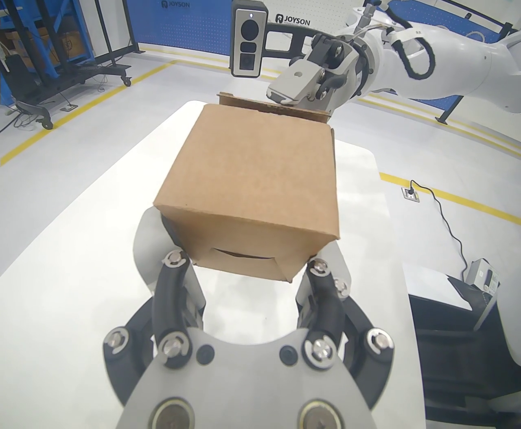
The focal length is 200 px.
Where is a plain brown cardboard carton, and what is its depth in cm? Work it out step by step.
Location: (252, 170)
Opposite edges: (165, 178), (338, 208)
Span in the image = sqrt((338 - 165)**2 + (208 - 178)**2) = 176 px
Actual span ~ 8.1 cm
Depth = focal length * actual span / span in the image = 200 * 8.1 / 176 = 9.2 cm
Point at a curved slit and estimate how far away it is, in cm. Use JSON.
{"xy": [239, 255], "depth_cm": 11.0}
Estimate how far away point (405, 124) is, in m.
2.133
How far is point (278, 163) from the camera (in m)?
0.100
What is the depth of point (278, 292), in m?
0.287
